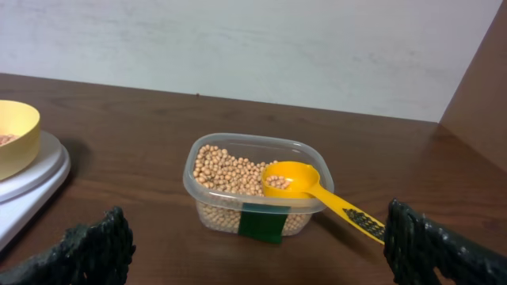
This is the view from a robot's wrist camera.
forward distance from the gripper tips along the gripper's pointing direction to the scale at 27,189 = 14.6 cm
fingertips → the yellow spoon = 21.4 cm
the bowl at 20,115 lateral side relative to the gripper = Left
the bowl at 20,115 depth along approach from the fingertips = 21.0 cm
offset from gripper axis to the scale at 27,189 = Left: 23.4 cm; down: 8.5 cm
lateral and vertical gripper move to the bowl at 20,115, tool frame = Left: 27.2 cm; down: 2.6 cm
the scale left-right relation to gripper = Left
